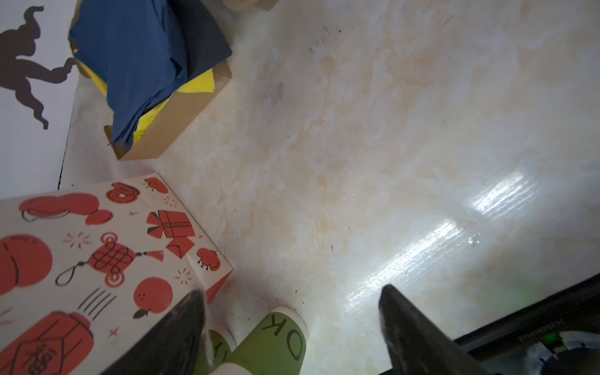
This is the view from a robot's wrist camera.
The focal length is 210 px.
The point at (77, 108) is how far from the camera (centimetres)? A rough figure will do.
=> 47
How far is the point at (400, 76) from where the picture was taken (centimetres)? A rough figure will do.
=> 19
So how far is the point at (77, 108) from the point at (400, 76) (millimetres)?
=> 639
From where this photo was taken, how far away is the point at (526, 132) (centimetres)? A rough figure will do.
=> 16
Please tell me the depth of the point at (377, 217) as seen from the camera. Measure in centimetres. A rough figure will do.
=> 22
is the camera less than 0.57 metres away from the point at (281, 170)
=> Yes
